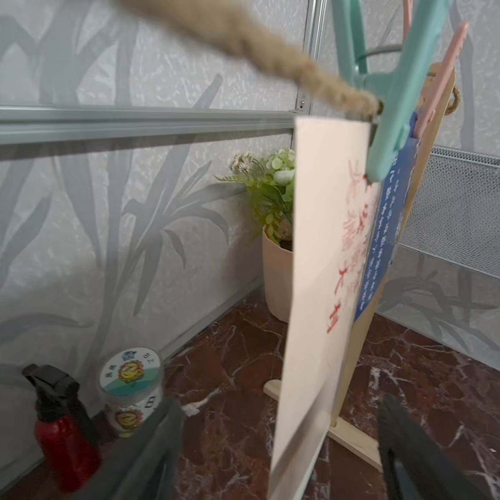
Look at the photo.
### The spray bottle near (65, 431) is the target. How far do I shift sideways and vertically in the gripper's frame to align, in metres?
0.229 m left, 0.211 m down.

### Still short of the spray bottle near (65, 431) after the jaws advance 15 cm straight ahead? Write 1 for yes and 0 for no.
0

